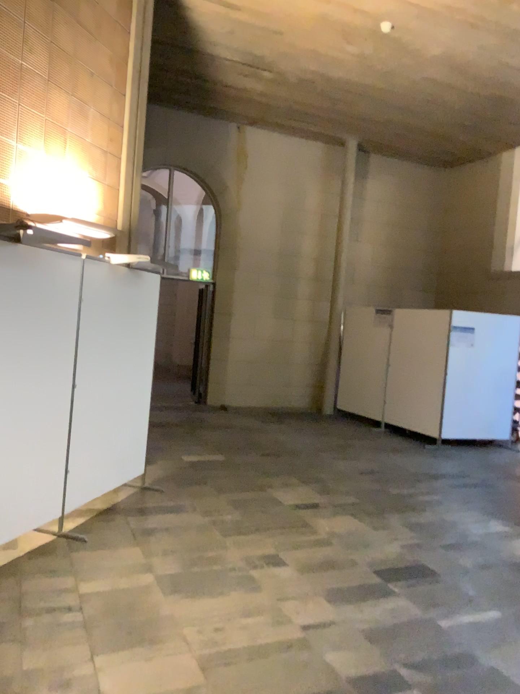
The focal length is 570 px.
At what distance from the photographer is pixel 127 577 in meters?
3.47

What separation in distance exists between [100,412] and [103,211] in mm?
1564

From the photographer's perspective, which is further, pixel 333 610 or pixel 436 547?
pixel 436 547

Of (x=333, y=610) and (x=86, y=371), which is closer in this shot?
(x=333, y=610)

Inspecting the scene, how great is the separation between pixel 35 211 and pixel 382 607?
129 inches

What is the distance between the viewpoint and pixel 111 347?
439cm

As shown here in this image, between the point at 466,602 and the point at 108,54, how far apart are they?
4.63 metres

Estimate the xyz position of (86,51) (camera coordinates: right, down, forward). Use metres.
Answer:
(-1.24, -2.08, 4.14)

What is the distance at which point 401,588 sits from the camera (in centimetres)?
363

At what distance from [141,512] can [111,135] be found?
3014 mm

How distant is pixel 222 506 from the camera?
486 cm

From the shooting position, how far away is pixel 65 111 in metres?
3.96

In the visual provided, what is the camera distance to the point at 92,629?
9.44 ft

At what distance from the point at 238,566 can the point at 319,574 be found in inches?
20.9

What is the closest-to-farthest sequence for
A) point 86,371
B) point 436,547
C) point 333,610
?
point 333,610 → point 86,371 → point 436,547

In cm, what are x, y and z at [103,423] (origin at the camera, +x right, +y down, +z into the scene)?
(-119, 64, 437)

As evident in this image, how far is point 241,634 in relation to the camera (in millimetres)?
2936

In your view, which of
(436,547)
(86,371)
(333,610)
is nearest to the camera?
(333,610)

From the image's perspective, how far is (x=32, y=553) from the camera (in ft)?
12.0

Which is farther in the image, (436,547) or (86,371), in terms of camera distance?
(436,547)

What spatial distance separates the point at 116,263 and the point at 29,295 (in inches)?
37.8

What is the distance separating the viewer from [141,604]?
316cm

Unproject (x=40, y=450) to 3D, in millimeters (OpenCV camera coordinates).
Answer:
(-1389, 703, 3643)
